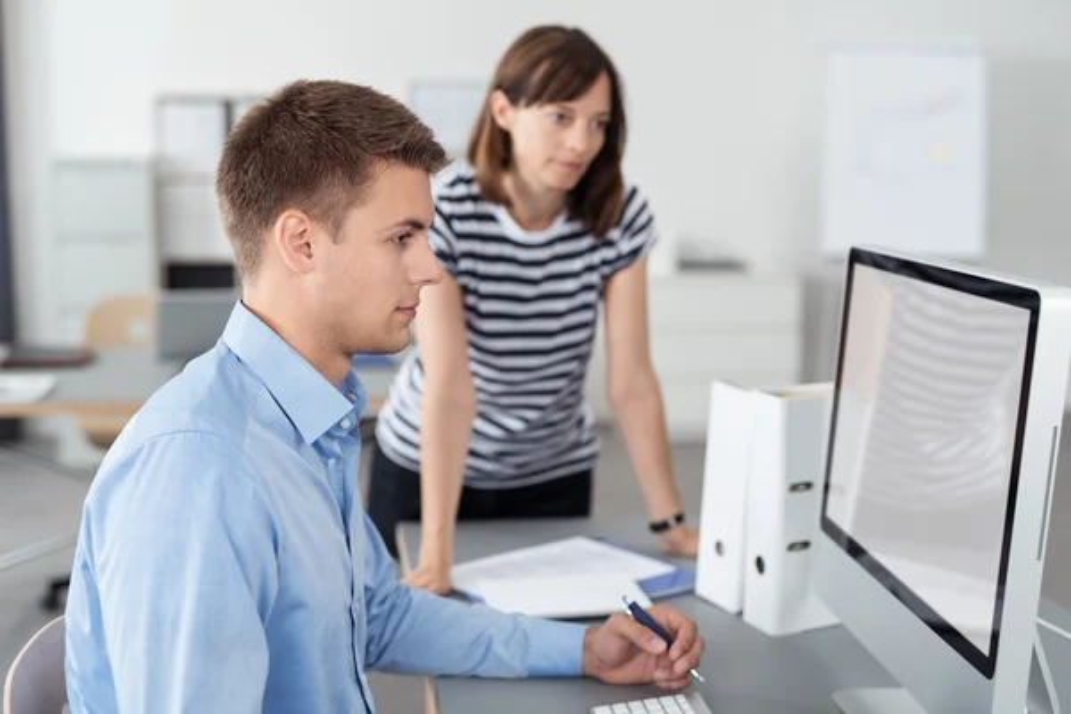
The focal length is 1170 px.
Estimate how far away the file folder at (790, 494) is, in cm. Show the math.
Edges: (782, 389), (788, 635)
Physical size ≈ 30.4 cm
Apparent size = sqrt((788 - 782)^2 + (635 - 389)^2) = 246 px
Depth = focal length * physical size / apparent size = 1170 * 30.4 / 246 = 144.6 cm
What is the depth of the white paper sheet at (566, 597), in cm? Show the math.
Edges: (482, 597), (648, 597)
Physical size ≈ 21.4 cm
Apparent size = 648 - 482 = 166 px
Depth = focal length * physical size / apparent size = 1170 * 21.4 / 166 = 150.8 cm
